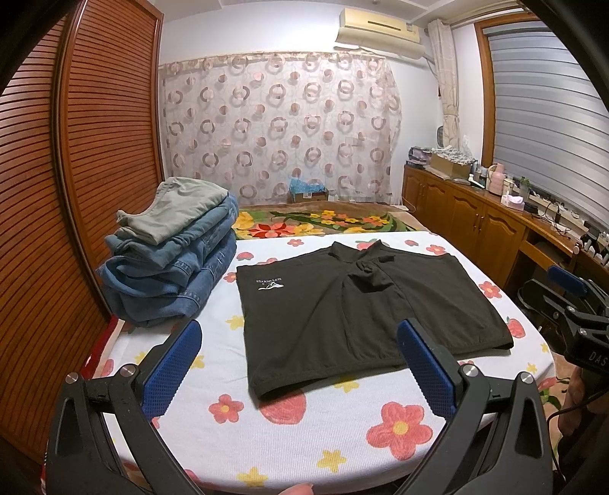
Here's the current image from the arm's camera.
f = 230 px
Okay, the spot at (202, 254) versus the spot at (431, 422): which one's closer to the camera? spot at (431, 422)
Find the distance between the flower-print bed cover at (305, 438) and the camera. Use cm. 17.0
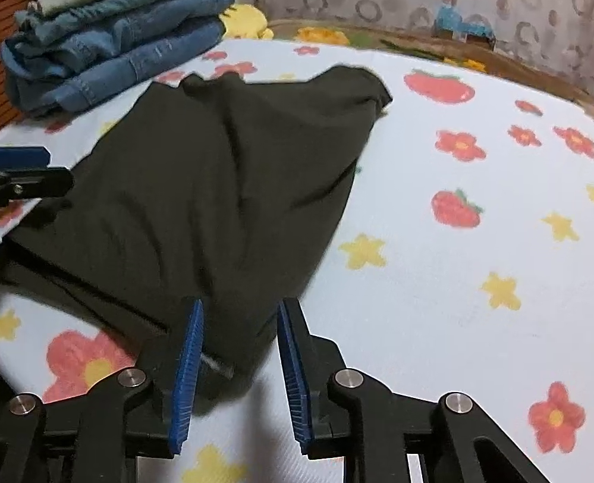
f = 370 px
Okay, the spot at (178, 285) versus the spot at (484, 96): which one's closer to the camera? spot at (178, 285)
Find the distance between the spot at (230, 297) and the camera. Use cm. 16.3
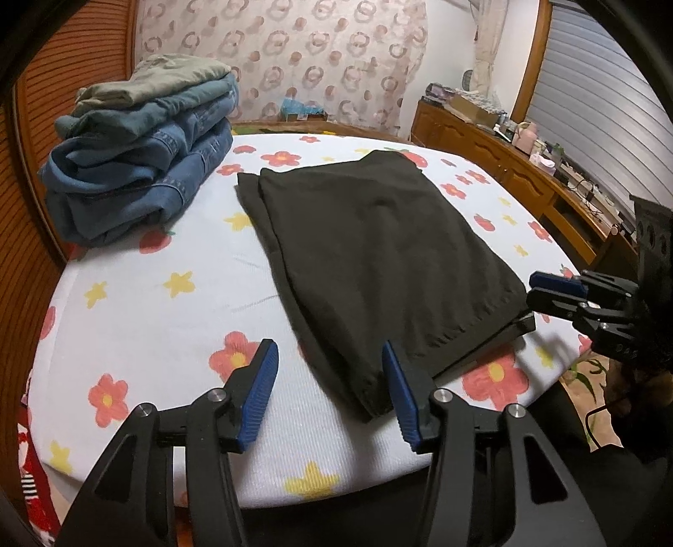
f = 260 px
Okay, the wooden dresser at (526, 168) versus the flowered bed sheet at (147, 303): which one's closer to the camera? flowered bed sheet
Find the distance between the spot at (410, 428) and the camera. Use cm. 7.1
